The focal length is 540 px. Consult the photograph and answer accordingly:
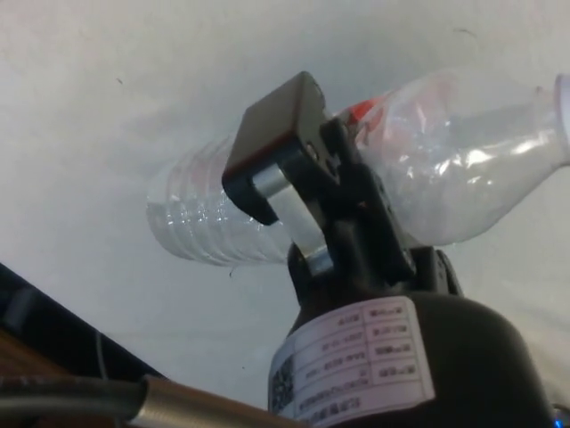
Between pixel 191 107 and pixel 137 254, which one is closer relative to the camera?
pixel 191 107

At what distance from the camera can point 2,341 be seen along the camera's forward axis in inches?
32.45

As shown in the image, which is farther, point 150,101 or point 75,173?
point 75,173

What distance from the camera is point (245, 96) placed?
16.80 inches

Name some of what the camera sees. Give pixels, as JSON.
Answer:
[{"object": "bottle", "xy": [427, 178]}]

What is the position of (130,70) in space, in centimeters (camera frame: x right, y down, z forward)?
(-12.0, -11.7, 41.8)

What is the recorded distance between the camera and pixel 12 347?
834mm

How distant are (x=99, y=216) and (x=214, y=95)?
0.197 m

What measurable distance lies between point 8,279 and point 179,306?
22.6 centimetres

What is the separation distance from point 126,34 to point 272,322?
0.385 meters

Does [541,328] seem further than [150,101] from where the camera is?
Yes

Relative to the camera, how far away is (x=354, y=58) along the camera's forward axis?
15.60 inches

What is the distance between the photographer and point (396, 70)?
15.81 inches

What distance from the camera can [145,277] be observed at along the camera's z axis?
615 mm

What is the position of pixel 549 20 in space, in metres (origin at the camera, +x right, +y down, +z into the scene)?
(0.176, -0.136, 0.366)

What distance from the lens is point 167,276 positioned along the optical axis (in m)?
0.611

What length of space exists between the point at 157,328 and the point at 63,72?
370 mm

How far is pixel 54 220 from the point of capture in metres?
0.554
